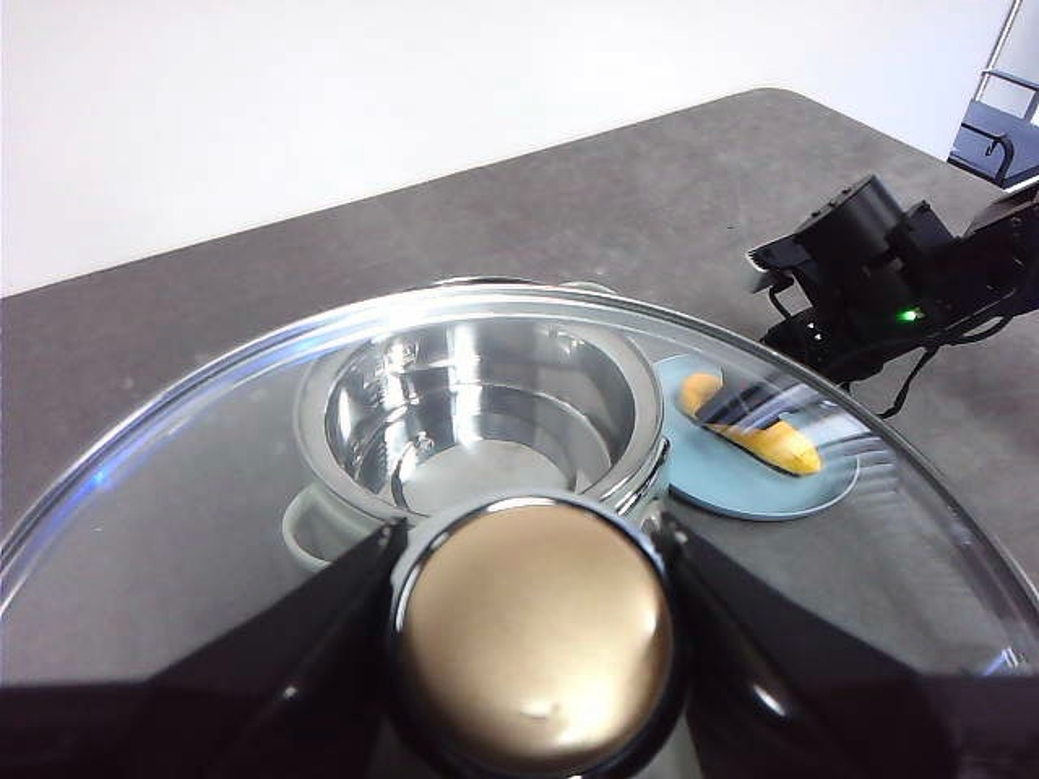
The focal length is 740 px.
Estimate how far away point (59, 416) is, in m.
0.647
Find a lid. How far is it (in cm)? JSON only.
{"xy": [773, 445], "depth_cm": 59.3}
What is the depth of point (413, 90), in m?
0.877
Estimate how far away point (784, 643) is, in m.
0.086
